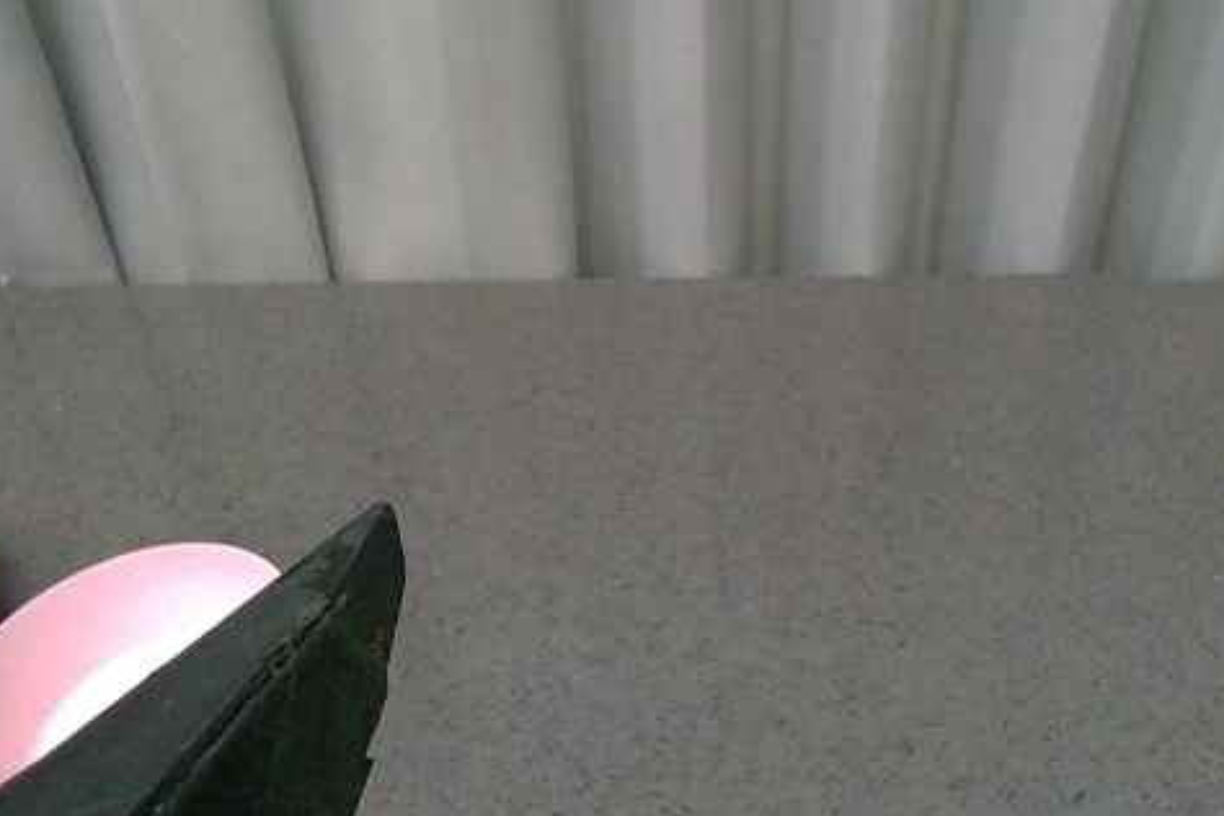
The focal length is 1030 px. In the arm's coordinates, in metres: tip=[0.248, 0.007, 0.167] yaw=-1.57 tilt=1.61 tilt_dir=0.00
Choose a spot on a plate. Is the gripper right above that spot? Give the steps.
Plate: at (117, 621)
Where the gripper would land: below the picture
Error right in the picture ≈ -0.263 m
Error up in the picture ≈ 0.234 m
Picture right, in the arm's axes = (cos(yaw), sin(yaw)) = (cos(-1.57), sin(-1.57)) = (0.001, -1.000)
Picture up, in the arm's axes = (-sin(yaw), cos(yaw)) = (1.000, 0.001)
Move = error right × picture right + error up × picture up = -0.263 × (0.001, -1.000) + 0.234 × (1.000, 0.001) = (0.234, 0.263) m
Target = tip + move = (0.248, 0.007) + (0.234, 0.263) = (0.482, 0.270) m
Length of the move = √(0.234² + 0.263²) = 0.352 m
Lined up (within 0.02 m)? 0.352 ≥ 0.02, so no
